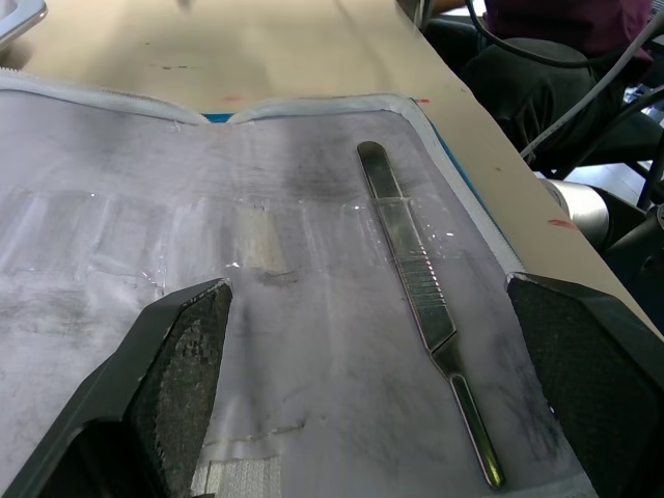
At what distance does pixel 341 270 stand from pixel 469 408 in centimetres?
4.8

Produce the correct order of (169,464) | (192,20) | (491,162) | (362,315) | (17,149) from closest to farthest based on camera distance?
(169,464) < (362,315) < (17,149) < (491,162) < (192,20)

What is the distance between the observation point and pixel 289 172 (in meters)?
0.149

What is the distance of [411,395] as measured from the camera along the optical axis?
0.091 meters

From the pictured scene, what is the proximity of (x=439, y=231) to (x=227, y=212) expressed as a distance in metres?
0.068

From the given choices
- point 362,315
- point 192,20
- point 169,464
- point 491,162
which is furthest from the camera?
point 192,20

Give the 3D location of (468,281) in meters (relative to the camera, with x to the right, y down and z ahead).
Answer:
(0.038, 0.009, 0.114)

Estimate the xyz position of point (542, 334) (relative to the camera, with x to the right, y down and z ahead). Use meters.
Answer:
(0.044, 0.018, 0.085)

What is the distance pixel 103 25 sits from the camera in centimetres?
26.0

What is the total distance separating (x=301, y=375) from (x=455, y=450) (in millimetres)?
36

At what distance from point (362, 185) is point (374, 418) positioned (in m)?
0.082

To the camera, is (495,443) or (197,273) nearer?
(495,443)

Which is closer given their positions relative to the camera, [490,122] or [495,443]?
[495,443]

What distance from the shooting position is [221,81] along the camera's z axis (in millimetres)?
216

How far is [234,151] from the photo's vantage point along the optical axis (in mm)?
157

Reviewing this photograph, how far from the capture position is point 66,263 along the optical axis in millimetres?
112

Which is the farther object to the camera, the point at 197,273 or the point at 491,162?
the point at 491,162

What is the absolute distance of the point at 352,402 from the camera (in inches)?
3.52

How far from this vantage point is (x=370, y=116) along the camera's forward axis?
0.180m

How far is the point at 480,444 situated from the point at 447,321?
3.0 centimetres

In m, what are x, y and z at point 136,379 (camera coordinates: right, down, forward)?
(-0.028, 0.019, 0.058)

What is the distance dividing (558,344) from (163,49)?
258 millimetres

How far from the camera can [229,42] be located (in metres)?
0.258
